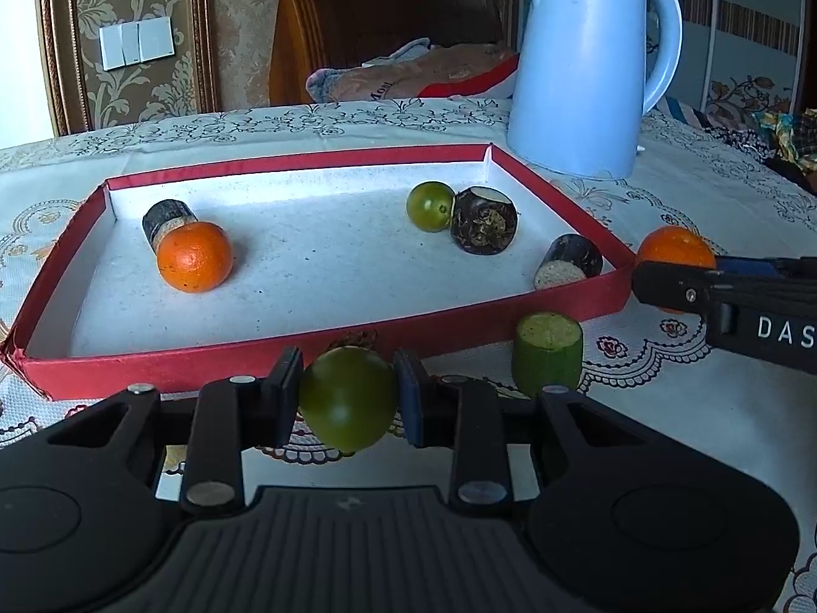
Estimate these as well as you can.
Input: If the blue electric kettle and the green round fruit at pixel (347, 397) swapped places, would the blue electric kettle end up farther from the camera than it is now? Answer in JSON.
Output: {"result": "no"}
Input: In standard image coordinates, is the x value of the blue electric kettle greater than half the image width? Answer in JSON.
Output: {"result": "yes"}
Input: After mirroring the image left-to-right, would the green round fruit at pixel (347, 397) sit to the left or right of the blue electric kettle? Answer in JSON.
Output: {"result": "right"}
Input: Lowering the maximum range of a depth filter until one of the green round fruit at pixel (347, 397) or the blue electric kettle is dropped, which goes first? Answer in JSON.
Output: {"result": "the blue electric kettle"}
